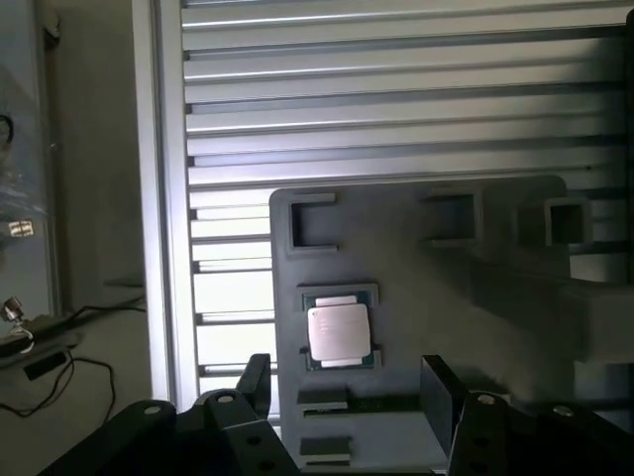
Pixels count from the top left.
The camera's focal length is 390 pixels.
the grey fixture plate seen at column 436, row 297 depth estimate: 0.284 metres
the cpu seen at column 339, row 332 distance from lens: 0.270 metres
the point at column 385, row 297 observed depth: 0.285 metres
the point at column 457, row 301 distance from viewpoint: 0.283 metres
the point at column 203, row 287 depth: 0.295 metres
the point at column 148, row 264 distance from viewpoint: 0.294 metres
